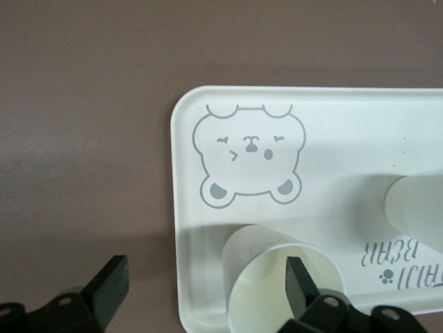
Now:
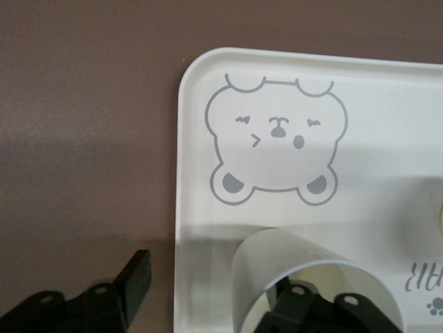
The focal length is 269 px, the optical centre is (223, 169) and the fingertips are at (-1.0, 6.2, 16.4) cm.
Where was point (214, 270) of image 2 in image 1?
[208, 262]
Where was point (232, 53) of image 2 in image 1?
[211, 90]
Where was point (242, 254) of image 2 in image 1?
[229, 247]
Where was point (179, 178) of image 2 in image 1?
[175, 190]
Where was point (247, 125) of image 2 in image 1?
[226, 144]
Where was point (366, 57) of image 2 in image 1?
[317, 84]
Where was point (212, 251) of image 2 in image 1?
[205, 246]
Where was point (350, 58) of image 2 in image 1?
[303, 87]
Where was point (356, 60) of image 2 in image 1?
[307, 88]
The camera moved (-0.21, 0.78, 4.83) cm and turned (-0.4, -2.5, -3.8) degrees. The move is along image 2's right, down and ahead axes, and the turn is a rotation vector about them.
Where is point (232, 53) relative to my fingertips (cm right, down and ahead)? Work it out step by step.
Same point in image 1: (211, 90)
Lens distortion: small
Without the rotation = (211, 90) rotated by (0.4, 2.5, 3.8) degrees = (228, 88)
Parallax in y = 88 - 53 = 35 px
Pixels from centre = 88 - 169 = -81 px
Depth = (focal length * move down - pixels from centre * move ahead) / parallax = (269 * 0.78 - (-81) * 4.83) / 35 = (209.82 - (-391.23)) / 35 = 601.05 / 35 = 17.2 cm
Right of the camera = (x - centre x) * depth / focal length = (232 - 223) * 17.2 / 269 = 0.6 cm
Down from the camera = (y - centre y) * depth / focal length = (53 - 169) * 17.2 / 269 = -7.4 cm
Offset = (right, down, depth) - fingertips = (0.6, -7.4, 17.2) - (-1.0, 6.2, 16.4) = (1.6, -13.6, 0.8) cm
Between the fingers? no
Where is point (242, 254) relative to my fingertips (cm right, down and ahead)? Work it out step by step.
Same point in image 1: (229, 247)
Lens distortion: small
Without the rotation = (229, 247) rotated by (0.4, 2.5, 3.8) degrees = (236, 246)
Parallax in y = 246 - 254 = -8 px, too small to triangulate
Depth by eye ≈ 17.5 cm
Right of the camera = (x - centre x) * depth / focal length = (242 - 223) * 17.5 / 269 = 1.2 cm
Down from the camera = (y - centre y) * depth / focal length = (254 - 169) * 17.5 / 269 = 5.5 cm
Offset = (right, down, depth) - fingertips = (1.2, 5.5, 17.5) - (-1.0, 6.2, 16.4) = (2.2, -0.7, 1.1) cm
Between the fingers? maybe
